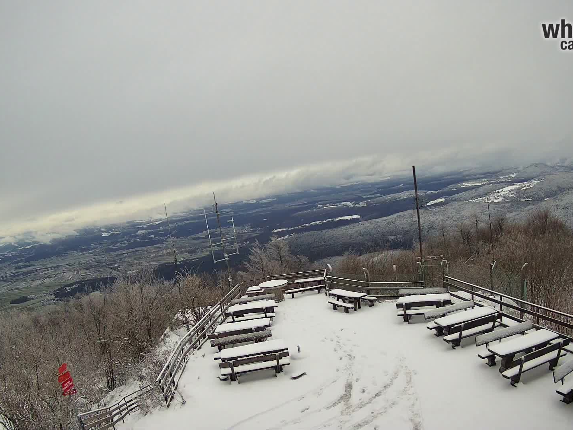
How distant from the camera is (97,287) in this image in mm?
65825

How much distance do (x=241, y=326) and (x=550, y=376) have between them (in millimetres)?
8390

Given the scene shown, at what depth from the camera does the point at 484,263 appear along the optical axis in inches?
1258

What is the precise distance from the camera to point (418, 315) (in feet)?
39.4

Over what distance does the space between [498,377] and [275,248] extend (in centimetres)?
4200

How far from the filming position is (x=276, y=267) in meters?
45.1

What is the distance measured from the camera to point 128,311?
2938cm

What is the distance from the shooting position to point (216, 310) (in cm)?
1377

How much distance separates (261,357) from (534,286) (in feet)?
68.6

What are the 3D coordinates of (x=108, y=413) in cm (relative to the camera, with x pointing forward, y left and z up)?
(741, 450, -499)

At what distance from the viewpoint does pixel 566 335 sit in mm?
8148

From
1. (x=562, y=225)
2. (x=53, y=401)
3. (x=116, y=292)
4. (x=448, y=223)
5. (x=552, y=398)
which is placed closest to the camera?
(x=552, y=398)

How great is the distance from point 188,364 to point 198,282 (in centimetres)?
1580

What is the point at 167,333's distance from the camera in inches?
1238

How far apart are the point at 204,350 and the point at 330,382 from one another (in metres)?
5.14

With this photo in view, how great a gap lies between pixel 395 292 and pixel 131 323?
24.3 metres

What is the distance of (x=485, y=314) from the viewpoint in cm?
979

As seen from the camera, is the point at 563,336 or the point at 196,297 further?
the point at 196,297

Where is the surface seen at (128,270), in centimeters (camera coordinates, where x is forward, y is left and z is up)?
(6192, 3327, -1155)

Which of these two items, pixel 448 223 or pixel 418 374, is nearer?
pixel 418 374

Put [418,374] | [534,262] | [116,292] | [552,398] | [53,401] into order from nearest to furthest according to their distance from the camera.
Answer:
[552,398] → [418,374] → [53,401] → [534,262] → [116,292]

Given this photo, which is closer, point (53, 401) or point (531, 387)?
point (531, 387)

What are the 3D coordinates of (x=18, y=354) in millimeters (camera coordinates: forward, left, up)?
(27714, 25855, -13372)
